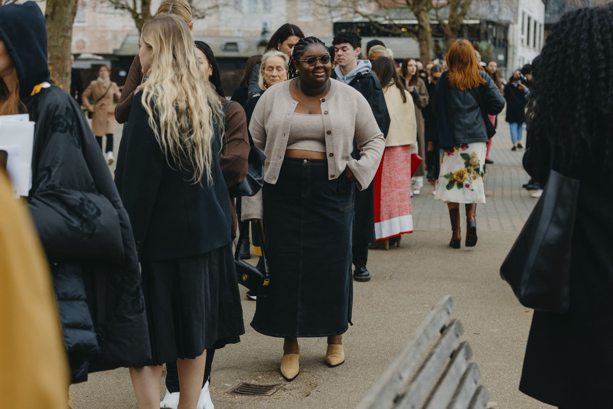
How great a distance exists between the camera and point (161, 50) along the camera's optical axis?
298 cm

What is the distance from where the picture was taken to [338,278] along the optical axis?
419cm

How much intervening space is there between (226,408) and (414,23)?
144 feet

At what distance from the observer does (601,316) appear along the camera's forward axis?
7.18ft

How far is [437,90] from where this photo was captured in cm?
745

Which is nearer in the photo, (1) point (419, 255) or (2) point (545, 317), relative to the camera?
(2) point (545, 317)

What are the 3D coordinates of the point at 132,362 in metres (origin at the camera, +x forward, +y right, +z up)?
(2.46, -0.59, -0.53)

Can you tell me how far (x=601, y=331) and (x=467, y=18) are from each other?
36950 mm

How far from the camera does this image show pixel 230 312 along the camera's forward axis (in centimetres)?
328

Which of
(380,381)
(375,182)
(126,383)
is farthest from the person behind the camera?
(375,182)

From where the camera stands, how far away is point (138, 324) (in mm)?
2480

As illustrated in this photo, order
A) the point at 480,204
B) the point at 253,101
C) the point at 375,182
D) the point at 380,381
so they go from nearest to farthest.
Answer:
the point at 380,381 → the point at 253,101 → the point at 375,182 → the point at 480,204

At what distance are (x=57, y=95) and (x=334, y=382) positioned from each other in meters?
2.41

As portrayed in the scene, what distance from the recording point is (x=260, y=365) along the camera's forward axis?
4371 mm

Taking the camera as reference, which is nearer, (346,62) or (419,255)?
(346,62)

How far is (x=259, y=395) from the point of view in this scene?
3916 mm

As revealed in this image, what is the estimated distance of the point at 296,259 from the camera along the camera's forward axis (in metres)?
4.14

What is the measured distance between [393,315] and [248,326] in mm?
1055

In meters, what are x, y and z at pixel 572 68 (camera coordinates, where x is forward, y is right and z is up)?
(2.20, 0.80, 0.41)

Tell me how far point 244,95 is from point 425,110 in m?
5.11

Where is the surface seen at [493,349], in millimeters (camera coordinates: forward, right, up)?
(4586, 1173, -908)

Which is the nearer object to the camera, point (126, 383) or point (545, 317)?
point (545, 317)

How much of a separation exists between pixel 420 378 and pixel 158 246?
146 cm
